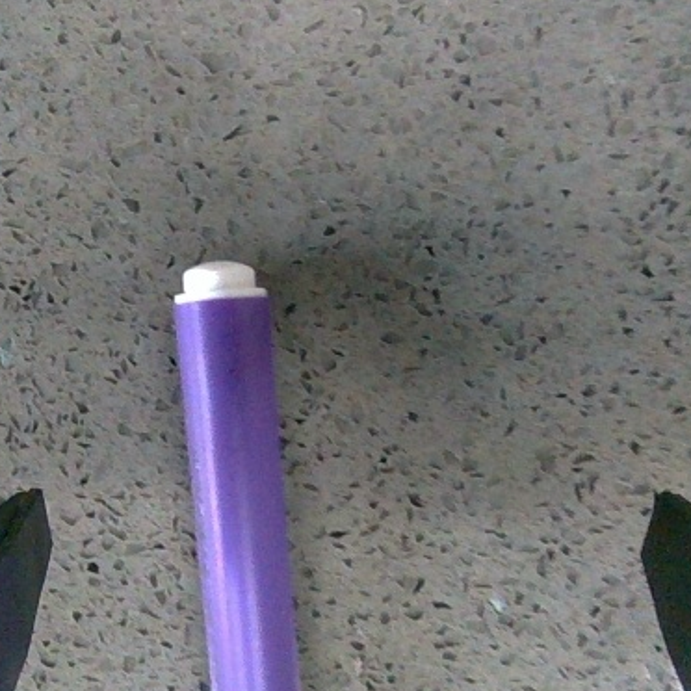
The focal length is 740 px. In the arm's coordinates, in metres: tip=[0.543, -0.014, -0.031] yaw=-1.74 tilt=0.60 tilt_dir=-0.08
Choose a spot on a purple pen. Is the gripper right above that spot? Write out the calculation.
Purple pen: pixel (221, 309)
Spot straight below the gripper: (326, 498)
Gap right in the image ~ -0.018 m
Gap up in the image ~ 0.031 m
Image right, in the arm's axes = (cos(yaw), sin(yaw)) = (cos(-1.74), sin(-1.74)) = (-0.168, -0.986)
Image up, in the arm's axes = (-sin(yaw), cos(yaw)) = (0.986, -0.168)
Move = gap right * image right + gap up * image up = -0.018 * (-0.168, -0.986) + 0.031 * (0.986, -0.168) = (0.034, 0.013) m
Goal = tip + move = (0.543, -0.014) + (0.034, 0.013) = (0.577, -0.001) m
Distance to move = sqrt(0.034**2 + 0.013**2) = 0.036 m
Lined up (within 0.02 m)? 0.036 >= 0.02, so no
